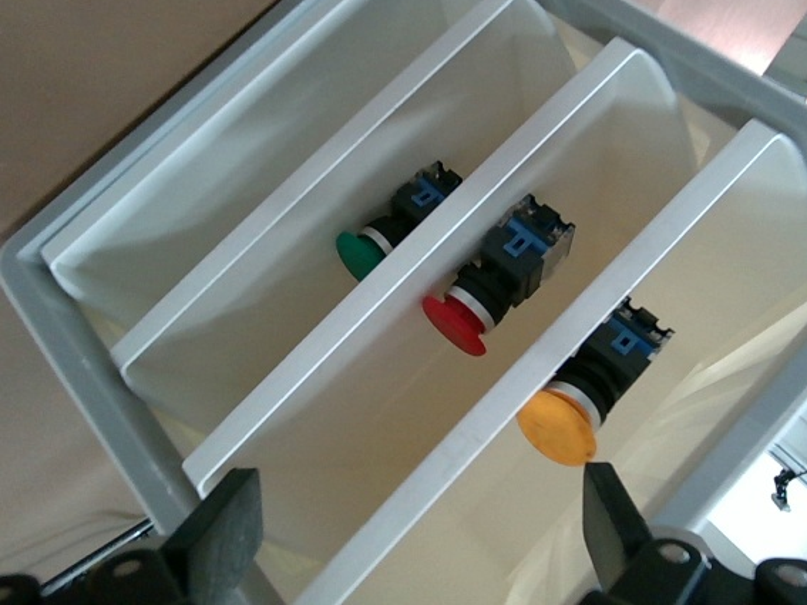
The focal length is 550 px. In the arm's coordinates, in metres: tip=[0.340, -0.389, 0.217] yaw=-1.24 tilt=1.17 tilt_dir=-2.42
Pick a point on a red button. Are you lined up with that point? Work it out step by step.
Red button: pixel (459, 323)
Where the gripper would land if lowered straight down: (84, 77)
Error right in the image ≈ 0.059 m
Error up in the image ≈ -0.074 m
Image right, in the arm's axes = (cos(yaw), sin(yaw)) = (cos(-1.24), sin(-1.24)) = (0.325, -0.946)
Image up, in the arm's axes = (-sin(yaw), cos(yaw)) = (0.946, 0.325)
Move = error right × image right + error up × image up = 0.059 × (0.325, -0.946) + (-0.074) × (0.946, 0.325) = (-0.051, -0.080) m
Goal = tip + move = (0.340, -0.389) + (-0.051, -0.080) = (0.289, -0.469) m
Length of the move = √((-0.051)² + (-0.080)²) = 0.095 m
Lined up (within 0.02 m)? 0.095 ≥ 0.02, so no
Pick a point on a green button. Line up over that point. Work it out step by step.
Green button: pixel (365, 251)
Where the gripper would land if lowered straight down: (84, 77)
Error right in the image ≈ 0.054 m
Error up in the image ≈ -0.085 m
Image right, in the arm's axes = (cos(yaw), sin(yaw)) = (cos(-1.24), sin(-1.24)) = (0.325, -0.946)
Image up, in the arm's axes = (-sin(yaw), cos(yaw)) = (0.946, 0.325)
Move = error right × image right + error up × image up = 0.054 × (0.325, -0.946) + (-0.085) × (0.946, 0.325) = (-0.063, -0.079) m
Goal = tip + move = (0.340, -0.389) + (-0.063, -0.079) = (0.277, -0.468) m
Length of the move = √((-0.063)² + (-0.079)²) = 0.101 m
Lined up before the move (within 0.02 m)? 0.101 ≥ 0.02, so no
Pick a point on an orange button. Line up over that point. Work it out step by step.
Orange button: pixel (560, 427)
Where the gripper would land if lowered straight down: (84, 77)
Error right in the image ≈ 0.058 m
Error up in the image ≈ -0.075 m
Image right, in the arm's axes = (cos(yaw), sin(yaw)) = (cos(-1.24), sin(-1.24)) = (0.325, -0.946)
Image up, in the arm's axes = (-sin(yaw), cos(yaw)) = (0.946, 0.325)
Move = error right × image right + error up × image up = 0.058 × (0.325, -0.946) + (-0.075) × (0.946, 0.325) = (-0.052, -0.079) m
Goal = tip + move = (0.340, -0.389) + (-0.052, -0.079) = (0.288, -0.468) m
Length of the move = √((-0.052)² + (-0.079)²) = 0.095 m
Lined up before the move (within 0.02 m)? 0.095 ≥ 0.02, so no
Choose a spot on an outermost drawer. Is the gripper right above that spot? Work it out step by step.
Outermost drawer: pixel (740, 251)
Where the gripper would land if lowered straight down: (84, 77)
Error right in the image ≈ 0.188 m
Error up in the image ≈ -0.072 m
Image right, in the arm's axes = (cos(yaw), sin(yaw)) = (cos(-1.24), sin(-1.24)) = (0.325, -0.946)
Image up, in the arm's axes = (-sin(yaw), cos(yaw)) = (0.946, 0.325)
Move = error right × image right + error up × image up = 0.188 × (0.325, -0.946) + (-0.072) × (0.946, 0.325) = (-0.007, -0.201) m
Goal = tip + move = (0.340, -0.389) + (-0.007, -0.201) = (0.333, -0.590) m
Length of the move = √((-0.007)² + (-0.201)²) = 0.201 m
Lined up (within 0.02 m)? 0.201 ≥ 0.02, so no
